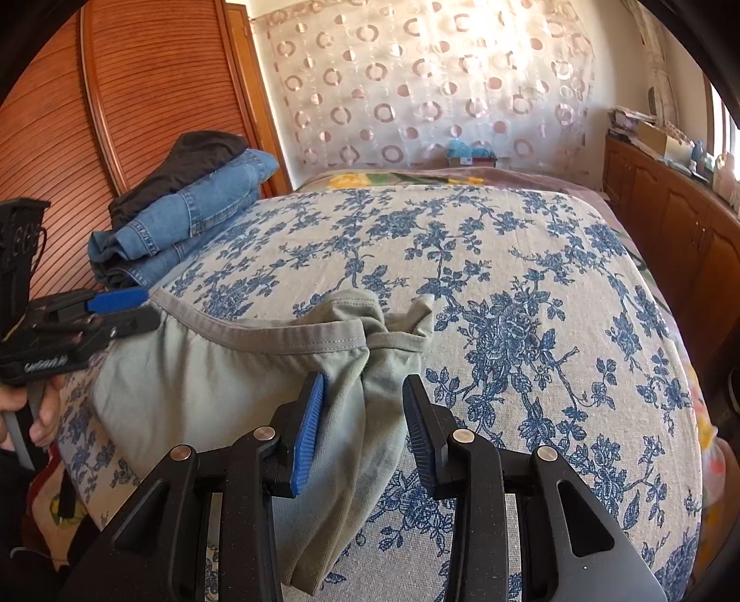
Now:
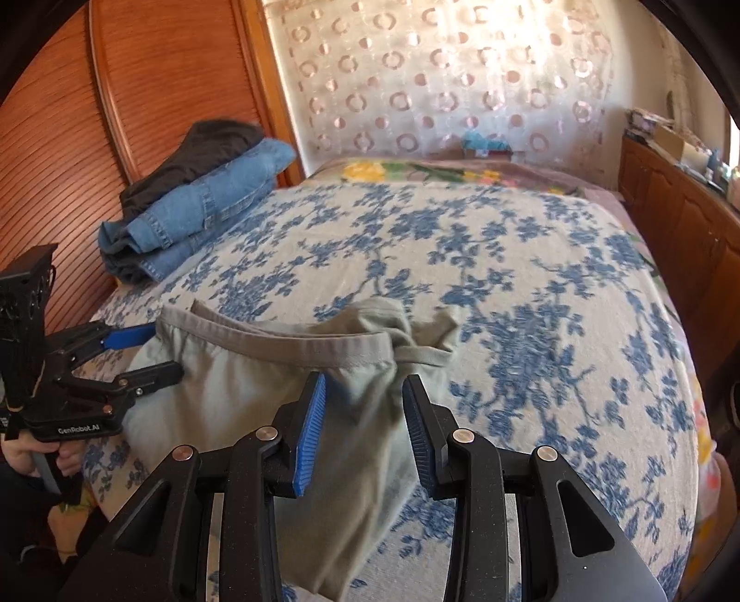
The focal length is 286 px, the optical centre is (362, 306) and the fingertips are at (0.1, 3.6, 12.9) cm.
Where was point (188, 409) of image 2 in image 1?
[170, 404]
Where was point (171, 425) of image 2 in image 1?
[154, 418]
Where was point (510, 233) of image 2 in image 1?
[488, 227]
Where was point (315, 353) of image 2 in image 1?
[290, 341]
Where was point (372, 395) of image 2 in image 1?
[346, 380]
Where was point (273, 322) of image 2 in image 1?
[253, 320]
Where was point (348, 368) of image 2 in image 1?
[322, 354]
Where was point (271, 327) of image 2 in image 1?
[251, 323]
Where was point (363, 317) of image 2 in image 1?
[337, 307]
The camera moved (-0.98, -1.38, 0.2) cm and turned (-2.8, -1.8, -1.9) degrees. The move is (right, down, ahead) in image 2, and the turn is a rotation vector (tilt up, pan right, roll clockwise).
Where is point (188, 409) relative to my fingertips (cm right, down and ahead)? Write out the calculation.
Same point in image 1: (170, 404)
Lens distortion: large, but it has little effect on this depth
Without the rotation = (170, 404) rotated by (2.8, 1.8, 1.9) degrees = (183, 381)
Disparity in y = 381 - 409 = -28 px
Pixels from centre = 381 - 306 = 75 px
Depth = (focal length * move down - pixels from centre * move ahead) / disparity = (286 * (-1.38) - 75 * 0.2) / (-28) = (-394.68 - 15) / (-28) = -409.68 / (-28) = 14.6 cm
Right of the camera: about -10.9 cm
Down from the camera: about 6.4 cm
From the fingertips = (right, down, depth) - fingertips = (-10.9, 6.4, 14.6) - (0.1, 3.6, 12.9) = (-11.0, 2.8, 1.7) cm
Is that point where the fingertips would close? no
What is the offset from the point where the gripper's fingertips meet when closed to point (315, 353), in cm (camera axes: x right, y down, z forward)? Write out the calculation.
Same point in image 1: (290, 341)
Lens distortion: small
Without the rotation = (290, 341) rotated by (2.8, 1.8, 1.9) degrees = (299, 324)
Disparity in y = 324 - 353 = -29 px
Pixels from centre = 324 - 306 = 18 px
Depth = (focal length * move down - pixels from centre * move ahead) / disparity = (286 * (-1.38) - 18 * 0.2) / (-29) = (-394.68 - 3.6) / (-29) = -398.28 / (-29) = 13.7 cm
Right of the camera = (x - centre x) * depth / focal length = (315 - 362) * 13.7 / 286 = -2.3 cm
Down from the camera = (y - centre y) * depth / focal length = (353 - 306) * 13.7 / 286 = 2.3 cm
From the fingertips = (right, down, depth) - fingertips = (-2.3, 2.3, 13.7) - (0.1, 3.6, 12.9) = (-2.4, -1.3, 0.8) cm
Is that point where the fingertips would close? maybe
